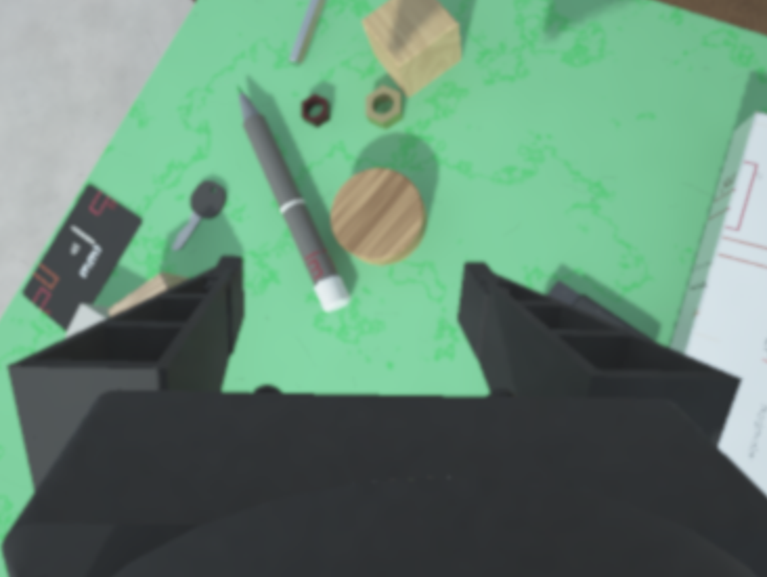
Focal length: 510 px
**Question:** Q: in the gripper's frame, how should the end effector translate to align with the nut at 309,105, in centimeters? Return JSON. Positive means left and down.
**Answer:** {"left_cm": 1.7, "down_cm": -3.6}

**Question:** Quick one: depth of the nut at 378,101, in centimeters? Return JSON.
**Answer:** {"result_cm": 28.8}

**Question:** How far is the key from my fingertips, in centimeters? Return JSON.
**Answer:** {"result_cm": 18.3}

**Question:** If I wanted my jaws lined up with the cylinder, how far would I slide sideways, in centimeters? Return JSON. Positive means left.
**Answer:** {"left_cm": -2.0}

